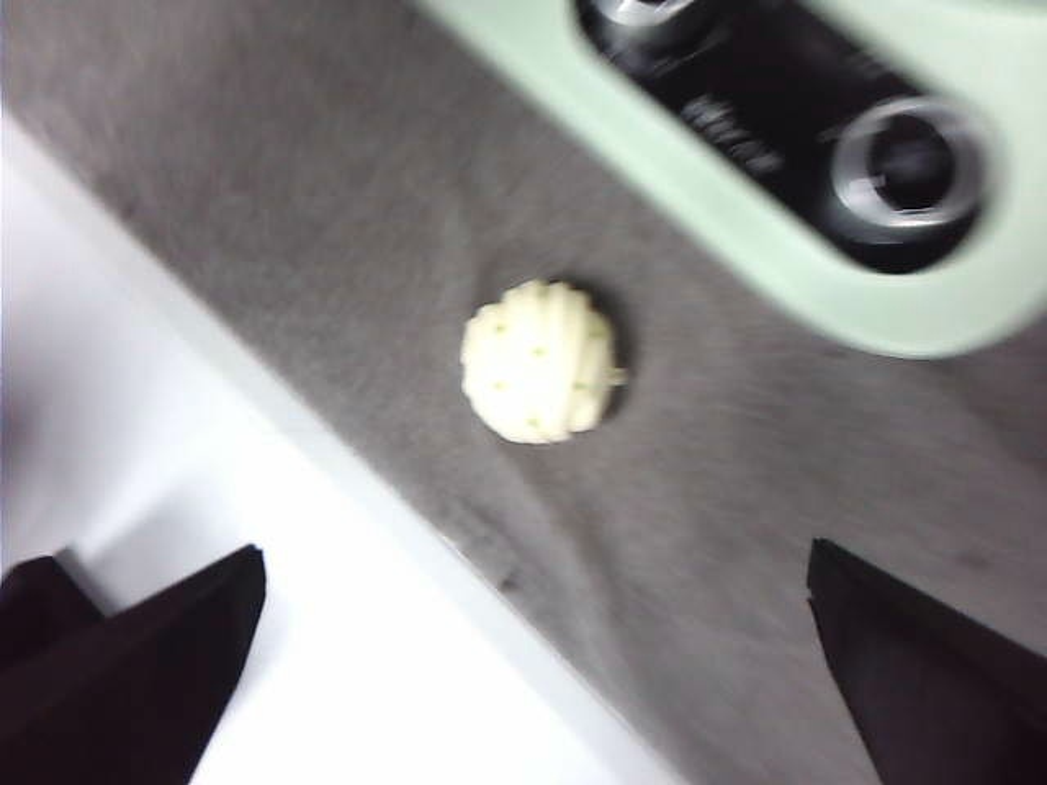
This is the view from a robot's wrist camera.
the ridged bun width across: 56 millimeters
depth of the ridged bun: 247 millimeters
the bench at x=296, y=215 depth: 295 millimeters
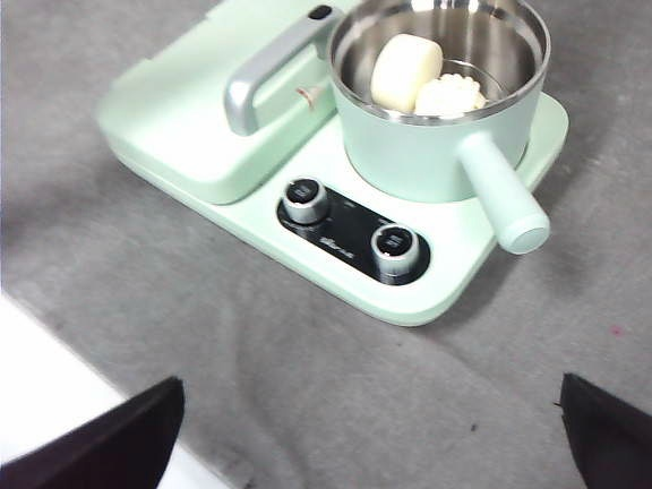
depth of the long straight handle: 316 millimeters
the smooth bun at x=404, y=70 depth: 385 millimeters
